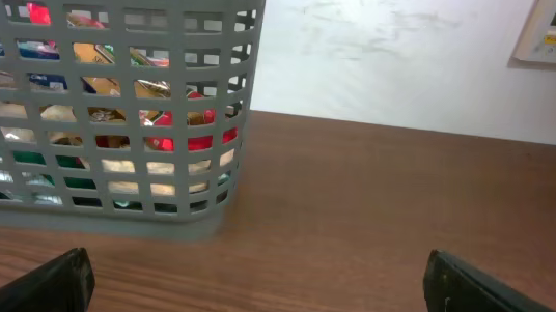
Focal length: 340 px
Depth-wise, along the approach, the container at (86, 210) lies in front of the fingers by 17.7 cm.
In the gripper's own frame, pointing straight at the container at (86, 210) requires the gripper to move down.
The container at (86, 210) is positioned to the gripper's left.
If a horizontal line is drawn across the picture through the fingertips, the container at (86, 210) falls above it.
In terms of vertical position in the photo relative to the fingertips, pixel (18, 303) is further down.
